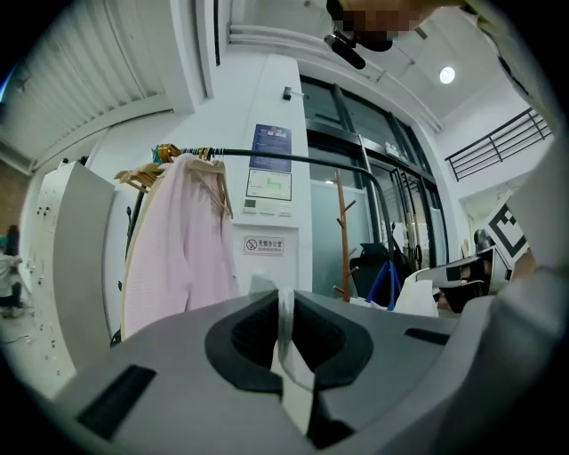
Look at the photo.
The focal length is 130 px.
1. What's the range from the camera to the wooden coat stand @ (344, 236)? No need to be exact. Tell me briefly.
About 31 inches from the camera.
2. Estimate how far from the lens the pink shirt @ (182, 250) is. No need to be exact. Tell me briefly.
8 inches, roughly.
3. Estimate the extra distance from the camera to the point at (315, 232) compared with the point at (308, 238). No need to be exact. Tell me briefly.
That's about 16 inches.
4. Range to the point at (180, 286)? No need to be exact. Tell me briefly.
Around 7 inches.
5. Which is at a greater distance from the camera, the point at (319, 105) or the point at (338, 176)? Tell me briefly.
I think the point at (319, 105).
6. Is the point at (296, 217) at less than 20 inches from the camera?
nope
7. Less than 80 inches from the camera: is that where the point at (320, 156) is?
yep
